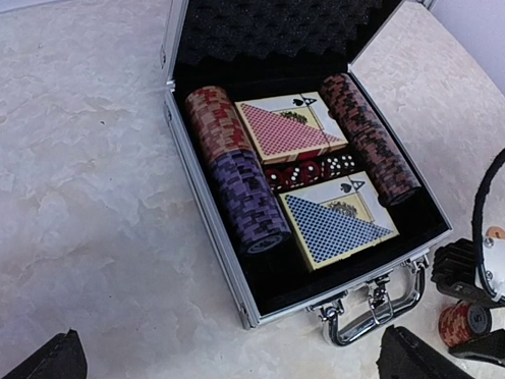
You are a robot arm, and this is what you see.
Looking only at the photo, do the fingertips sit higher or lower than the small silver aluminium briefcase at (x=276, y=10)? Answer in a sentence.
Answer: In the photo, the fingertips appear lower than the small silver aluminium briefcase at (x=276, y=10).
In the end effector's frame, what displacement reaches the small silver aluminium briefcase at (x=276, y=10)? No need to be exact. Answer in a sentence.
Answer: The end effector reaches the small silver aluminium briefcase at (x=276, y=10) with its fingertips after moving 2 in to the right, 4 in up and 9 in forward.
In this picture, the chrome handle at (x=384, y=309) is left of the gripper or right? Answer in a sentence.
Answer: With the gripper as reference, the chrome handle at (x=384, y=309) sits to the right.
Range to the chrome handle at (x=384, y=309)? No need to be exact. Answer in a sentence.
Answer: The distance from the camera to the chrome handle at (x=384, y=309) comes out to 10 in.
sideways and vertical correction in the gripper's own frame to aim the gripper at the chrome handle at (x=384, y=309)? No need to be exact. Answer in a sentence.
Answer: The sideways and vertical offset from the gripper's axis to the chrome handle at (x=384, y=309) is 5 in to the right and 5 in down.
